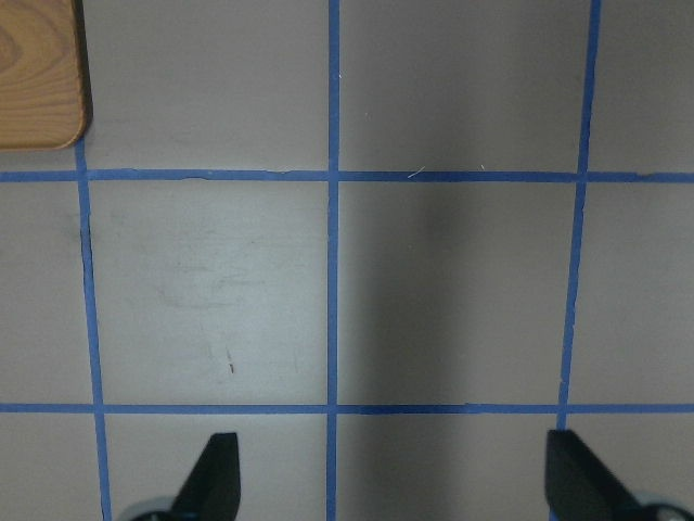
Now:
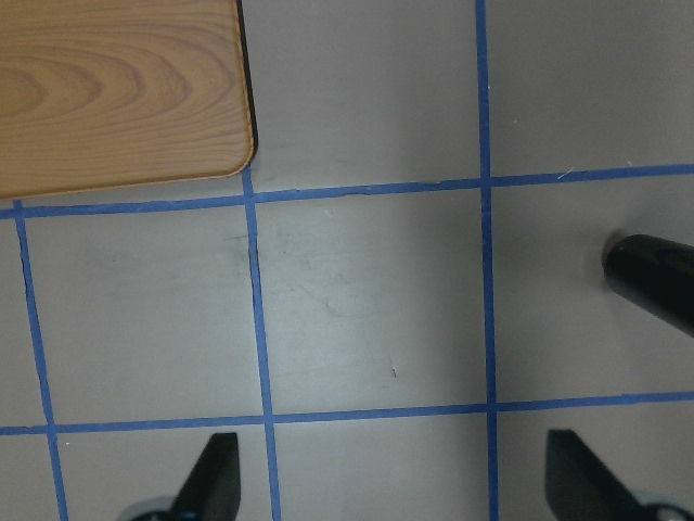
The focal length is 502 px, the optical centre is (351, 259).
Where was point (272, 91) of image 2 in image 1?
[109, 62]
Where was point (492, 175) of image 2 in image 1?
[340, 168]
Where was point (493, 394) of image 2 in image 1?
[334, 396]
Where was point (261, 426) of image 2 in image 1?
[91, 415]
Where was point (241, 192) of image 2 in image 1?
[73, 167]
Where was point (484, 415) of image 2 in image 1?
[323, 416]
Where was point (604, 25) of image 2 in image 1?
[462, 20]
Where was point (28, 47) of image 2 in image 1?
out of view
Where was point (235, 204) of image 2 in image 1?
[67, 180]
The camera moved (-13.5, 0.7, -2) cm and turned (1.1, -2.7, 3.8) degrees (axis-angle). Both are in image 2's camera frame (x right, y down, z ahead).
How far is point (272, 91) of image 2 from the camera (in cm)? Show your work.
In image 1: (109, 62)
Lens distortion: small
With the camera's turn undone = (109, 62) rotated by (-1.1, 2.7, -3.8) degrees = (127, 92)
Disparity in x = 127 - 272 = -145 px
Pixels from centre = 127 - 351 = -224 px
Depth = (focal length * move right - pixels from centre * move ahead) / disparity = (502 * (-13.5) - (-224) * (-2)) / (-145) = (-6777 - 448) / (-145) = -7225 / (-145) = 49.8 cm
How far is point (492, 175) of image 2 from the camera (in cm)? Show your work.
In image 1: (340, 168)
Lens distortion: small
With the camera's turn undone = (340, 168) rotated by (-1.1, 2.7, -3.8) degrees = (358, 178)
Disparity in x = 358 - 492 = -134 px
Pixels from centre = 358 - 351 = 7 px
Depth = (focal length * move right - pixels from centre * move ahead) / disparity = (502 * (-13.5) - 7 * (-2)) / (-134) = (-6777 - (-14)) / (-134) = -6763 / (-134) = 50.5 cm
